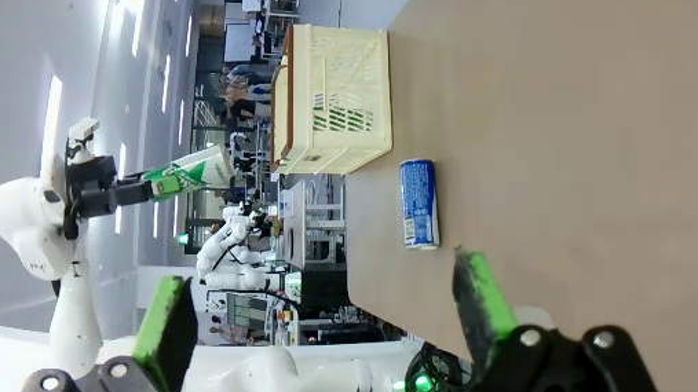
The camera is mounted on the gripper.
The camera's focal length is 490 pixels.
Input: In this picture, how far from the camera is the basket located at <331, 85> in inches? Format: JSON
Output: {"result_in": 37.5}
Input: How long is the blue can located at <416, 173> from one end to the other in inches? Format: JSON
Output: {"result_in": 5.2}
